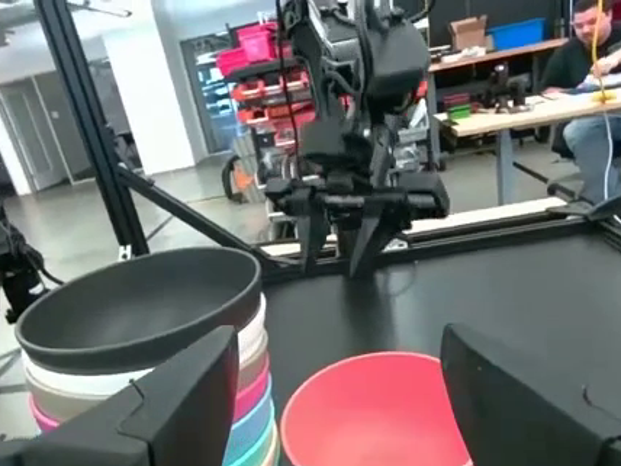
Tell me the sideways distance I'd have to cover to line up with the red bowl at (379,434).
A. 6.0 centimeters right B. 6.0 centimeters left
A
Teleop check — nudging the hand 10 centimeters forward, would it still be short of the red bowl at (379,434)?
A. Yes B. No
A
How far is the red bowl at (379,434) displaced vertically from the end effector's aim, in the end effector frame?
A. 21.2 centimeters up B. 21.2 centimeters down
B
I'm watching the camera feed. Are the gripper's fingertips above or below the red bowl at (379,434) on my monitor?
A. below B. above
B
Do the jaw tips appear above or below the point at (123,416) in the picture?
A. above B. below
A
